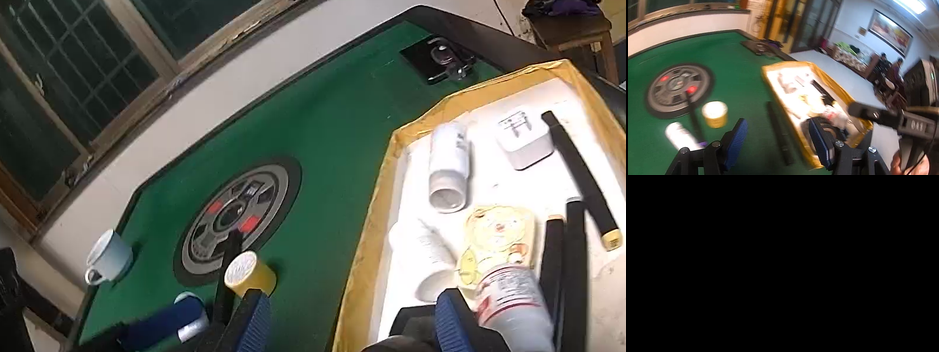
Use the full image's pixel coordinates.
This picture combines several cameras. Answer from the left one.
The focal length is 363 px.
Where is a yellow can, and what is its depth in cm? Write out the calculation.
Location: (250, 273)
Opposite edges: (236, 295), (264, 262)
Span in pixels = sqrt((264 - 236)^2 + (295 - 262)^2) = 43 px
Real span ≈ 4.0 cm
Depth = focal length * real span / span in pixels = 363 * 4.0 / 43 = 33.8 cm
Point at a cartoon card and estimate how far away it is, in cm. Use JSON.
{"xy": [499, 244], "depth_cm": 20.8}
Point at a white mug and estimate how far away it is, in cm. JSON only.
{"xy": [111, 259], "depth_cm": 53.1}
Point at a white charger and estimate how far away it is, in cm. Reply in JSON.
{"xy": [523, 144], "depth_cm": 24.8}
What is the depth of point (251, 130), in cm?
69.1
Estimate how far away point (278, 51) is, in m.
1.357
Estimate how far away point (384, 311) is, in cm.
24.6
